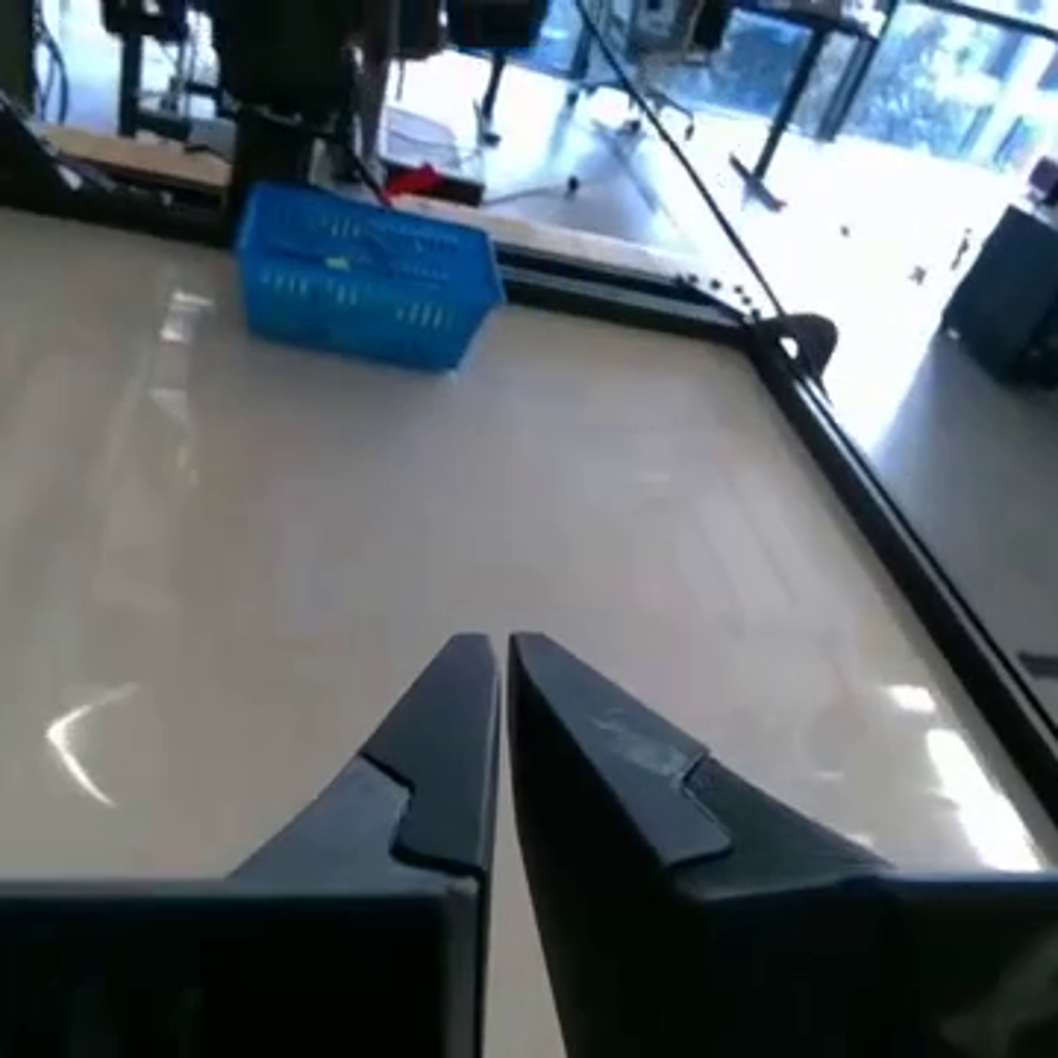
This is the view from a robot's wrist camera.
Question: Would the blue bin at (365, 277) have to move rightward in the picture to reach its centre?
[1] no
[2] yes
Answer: 2

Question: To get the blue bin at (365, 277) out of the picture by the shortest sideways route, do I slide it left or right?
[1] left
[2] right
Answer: 1

